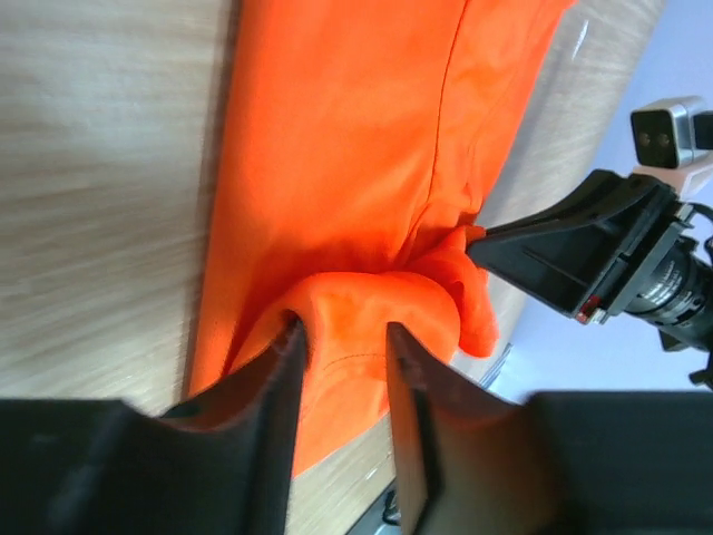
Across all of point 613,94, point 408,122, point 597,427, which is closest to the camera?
point 597,427

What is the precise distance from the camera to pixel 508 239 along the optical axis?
28.4 cm

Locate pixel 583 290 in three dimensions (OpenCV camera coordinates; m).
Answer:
(0.146, 0.013, 0.282)

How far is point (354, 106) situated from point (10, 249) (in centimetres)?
10.9

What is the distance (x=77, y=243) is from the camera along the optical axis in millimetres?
106

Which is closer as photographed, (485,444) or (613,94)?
(485,444)

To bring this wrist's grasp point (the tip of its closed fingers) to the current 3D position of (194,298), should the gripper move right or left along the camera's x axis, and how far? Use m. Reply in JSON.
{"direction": "left", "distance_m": 0.051}

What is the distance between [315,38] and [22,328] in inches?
4.29

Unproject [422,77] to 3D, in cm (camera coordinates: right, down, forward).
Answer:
(2.6, -7.7, 17.5)

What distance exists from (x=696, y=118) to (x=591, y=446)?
32.6 centimetres

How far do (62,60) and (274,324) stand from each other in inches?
3.90

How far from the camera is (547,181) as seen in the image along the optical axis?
46.3 centimetres

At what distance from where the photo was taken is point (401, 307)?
19.2cm

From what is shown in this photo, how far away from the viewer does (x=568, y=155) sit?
48.3cm

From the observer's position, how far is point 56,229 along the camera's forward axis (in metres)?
0.101

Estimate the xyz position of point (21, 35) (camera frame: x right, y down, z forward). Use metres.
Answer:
(-0.063, -0.044, 0.081)

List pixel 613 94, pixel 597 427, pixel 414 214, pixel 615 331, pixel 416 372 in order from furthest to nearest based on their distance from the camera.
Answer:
pixel 615 331 → pixel 613 94 → pixel 414 214 → pixel 416 372 → pixel 597 427

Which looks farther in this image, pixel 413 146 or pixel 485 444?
pixel 413 146

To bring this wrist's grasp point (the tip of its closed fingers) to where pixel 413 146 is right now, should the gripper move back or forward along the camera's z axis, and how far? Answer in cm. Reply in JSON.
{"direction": "forward", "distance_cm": 4.1}

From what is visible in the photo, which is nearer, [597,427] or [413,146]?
[597,427]

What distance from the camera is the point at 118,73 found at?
9.6 cm

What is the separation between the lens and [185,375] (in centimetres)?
15.9

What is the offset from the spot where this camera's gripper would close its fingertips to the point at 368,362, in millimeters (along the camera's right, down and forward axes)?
(8, 24, 49)

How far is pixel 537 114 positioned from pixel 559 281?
13.6 centimetres

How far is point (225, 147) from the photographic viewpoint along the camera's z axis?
0.125 metres

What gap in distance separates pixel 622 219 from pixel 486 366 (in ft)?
1.587

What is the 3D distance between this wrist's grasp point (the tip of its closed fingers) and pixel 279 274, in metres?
0.033
